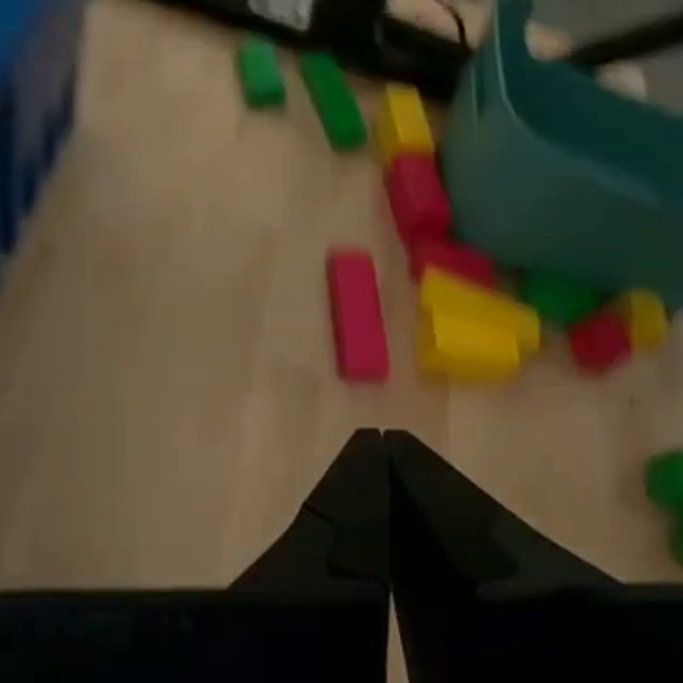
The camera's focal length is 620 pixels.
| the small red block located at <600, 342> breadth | 0.042 metres |
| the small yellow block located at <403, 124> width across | 0.040 metres |
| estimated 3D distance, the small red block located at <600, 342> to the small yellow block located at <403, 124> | 0.222 metres |
